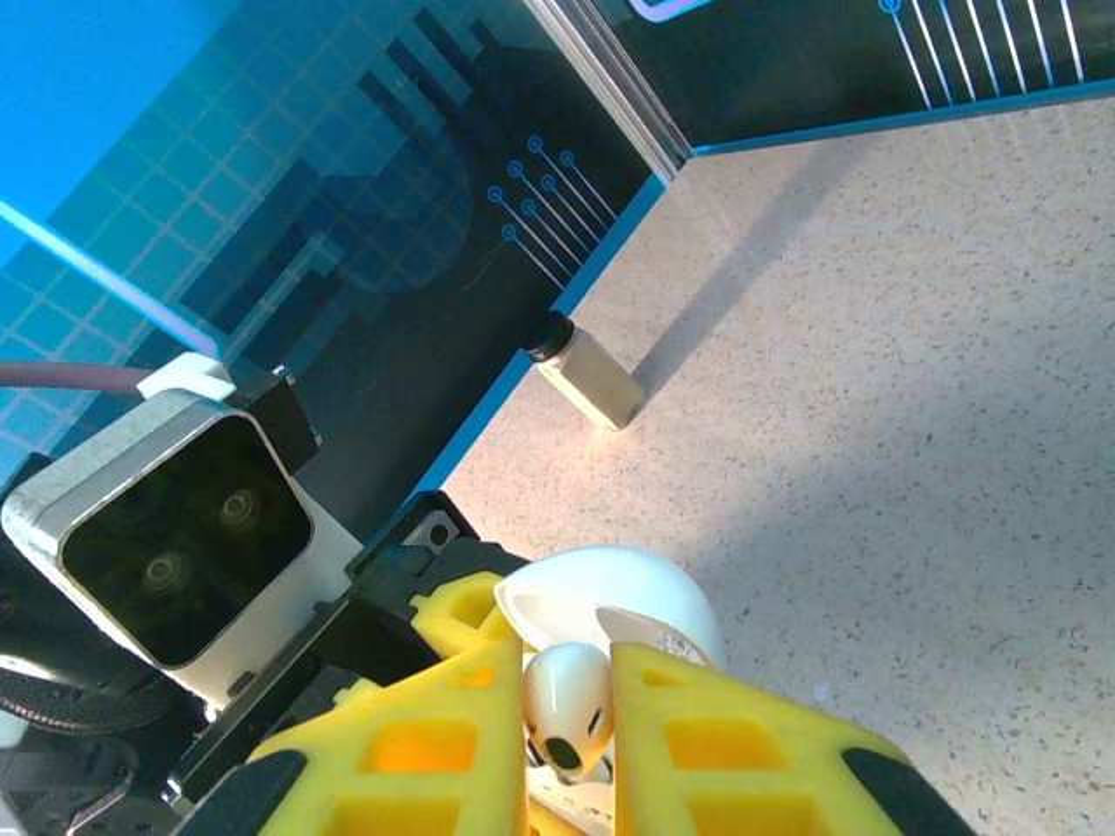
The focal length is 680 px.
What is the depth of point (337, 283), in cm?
67.9
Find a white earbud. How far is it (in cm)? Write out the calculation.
Location: (567, 680)
Endpoints: (565, 645), (572, 777)
Span in the image = √((572 - 565)² + (777 - 645)²) = 132 px
True span ≈ 1.6 cm
Depth = focal length · true span / span in the image = 680 · 1.6 / 132 = 8.2 cm
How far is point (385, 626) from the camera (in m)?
0.167
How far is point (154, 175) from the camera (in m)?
0.583
